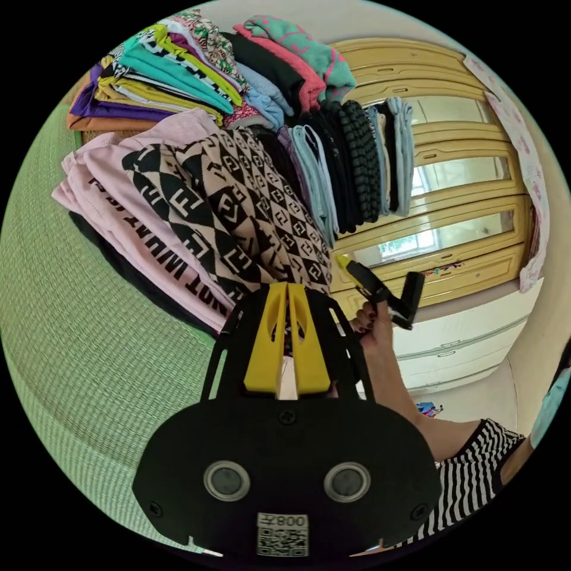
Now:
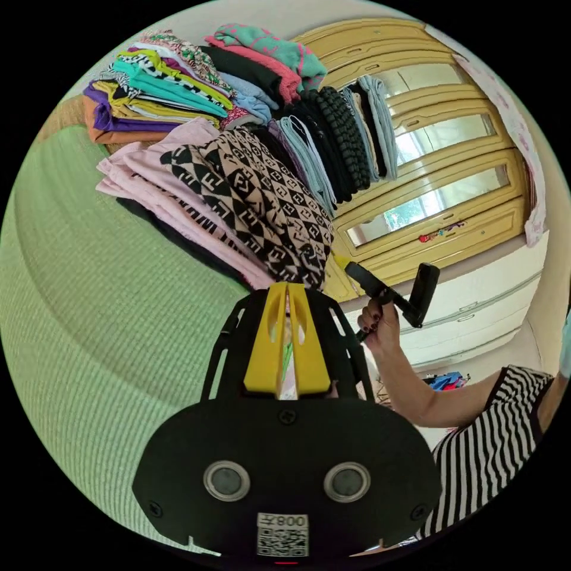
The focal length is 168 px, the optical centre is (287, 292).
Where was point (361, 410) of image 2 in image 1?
on the gripper
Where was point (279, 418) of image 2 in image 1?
on the gripper
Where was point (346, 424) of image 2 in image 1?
on the gripper
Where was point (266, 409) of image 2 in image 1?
on the gripper
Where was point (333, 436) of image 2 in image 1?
on the gripper
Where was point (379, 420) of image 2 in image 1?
on the gripper
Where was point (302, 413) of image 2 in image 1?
on the gripper
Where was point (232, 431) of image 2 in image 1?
on the gripper
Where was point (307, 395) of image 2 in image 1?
on the gripper
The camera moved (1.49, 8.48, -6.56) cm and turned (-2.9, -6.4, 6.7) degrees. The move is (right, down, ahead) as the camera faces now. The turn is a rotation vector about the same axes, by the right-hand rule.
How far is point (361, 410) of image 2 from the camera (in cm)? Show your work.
In image 1: it moves with the camera, so can't triangulate
Depth ≈ 4.7 cm
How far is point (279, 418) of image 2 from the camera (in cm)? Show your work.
In image 1: it moves with the camera, so can't triangulate
Depth ≈ 4.7 cm
